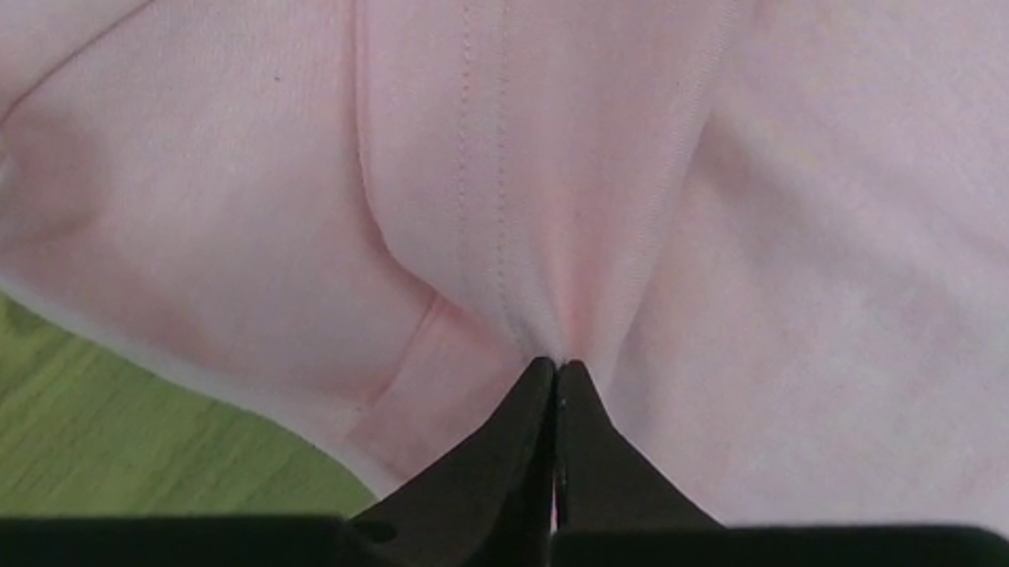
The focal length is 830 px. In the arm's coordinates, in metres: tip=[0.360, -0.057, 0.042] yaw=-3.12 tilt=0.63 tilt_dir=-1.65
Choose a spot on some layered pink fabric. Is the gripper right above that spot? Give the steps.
Layered pink fabric: at (801, 97)
Spot straight below the gripper: (556, 346)
Offset right in the picture ≈ 0.052 m
Offset up in the picture ≈ 0.047 m
Picture right, in the arm's axes = (cos(yaw), sin(yaw)) = (cos(-3.12), sin(-3.12)) = (-1.000, -0.022)
Picture up, in the arm's axes = (-sin(yaw), cos(yaw)) = (0.022, -1.000)
Move = offset right · picture right + offset up · picture up = 0.052 · (-1.000, -0.022) + 0.047 · (0.022, -1.000) = (-0.051, -0.048) m
Target = tip + move = (0.360, -0.057) + (-0.051, -0.048) = (0.309, -0.105) m
Length of the move = √((-0.051)² + (-0.048)²) = 0.070 m
Lined up (within 0.02 m)? 0.070 ≥ 0.02, so no
